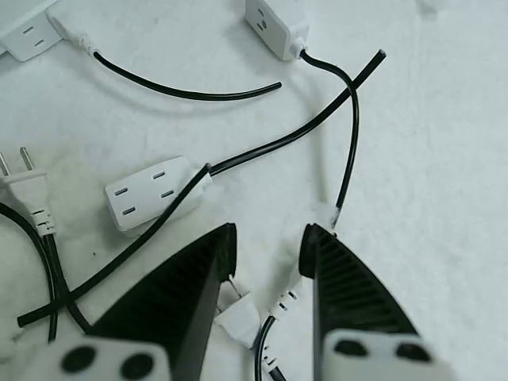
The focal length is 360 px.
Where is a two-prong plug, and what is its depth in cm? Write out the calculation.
Pixel: (27, 186)
Endpoints: (17, 201), (45, 177)
Span in pixels = √((45 - 17)² + (201 - 177)²) = 37 px
Actual span ≈ 1.9 cm
Depth = focal length · actual span / span in pixels = 360 · 1.9 / 37 = 18.5 cm
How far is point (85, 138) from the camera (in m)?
0.222
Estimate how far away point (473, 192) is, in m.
0.216
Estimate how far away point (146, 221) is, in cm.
18.8
